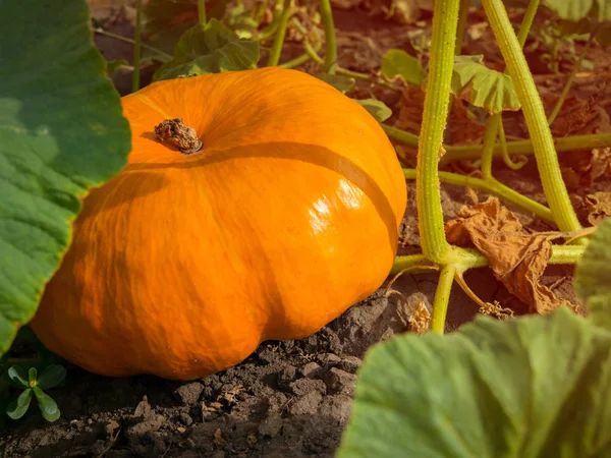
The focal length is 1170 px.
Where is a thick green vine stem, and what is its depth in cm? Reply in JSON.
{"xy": [484, 262], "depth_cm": 94.4}
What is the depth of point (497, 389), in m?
0.635
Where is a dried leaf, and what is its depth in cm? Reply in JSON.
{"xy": [508, 251], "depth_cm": 93.6}
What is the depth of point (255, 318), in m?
0.859
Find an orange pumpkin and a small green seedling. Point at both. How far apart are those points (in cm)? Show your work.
Orange pumpkin: at (227, 227), depth ≈ 83.8 cm
Small green seedling: at (37, 390), depth ≈ 86.4 cm
Offset in the image plane ≈ 18.7 cm
Depth offset = 86.4 - 83.8 = 2.6 cm
Straight-line distance = √(offset in the image plane² + depth offset²) = √(18.7² + 2.6²) = 18.9 cm
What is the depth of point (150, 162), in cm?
87.2
